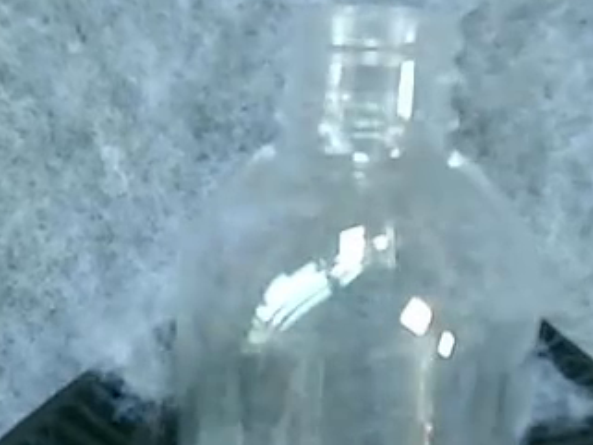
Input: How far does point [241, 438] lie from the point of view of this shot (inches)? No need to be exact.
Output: around 4 in
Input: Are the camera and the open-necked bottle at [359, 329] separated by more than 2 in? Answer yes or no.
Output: yes
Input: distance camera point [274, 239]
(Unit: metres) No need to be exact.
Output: around 0.11 m
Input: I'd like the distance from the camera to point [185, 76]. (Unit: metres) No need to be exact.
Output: around 0.11 m
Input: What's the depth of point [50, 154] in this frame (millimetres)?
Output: around 118 mm
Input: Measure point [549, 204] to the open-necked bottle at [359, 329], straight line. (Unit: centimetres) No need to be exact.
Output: around 3 cm
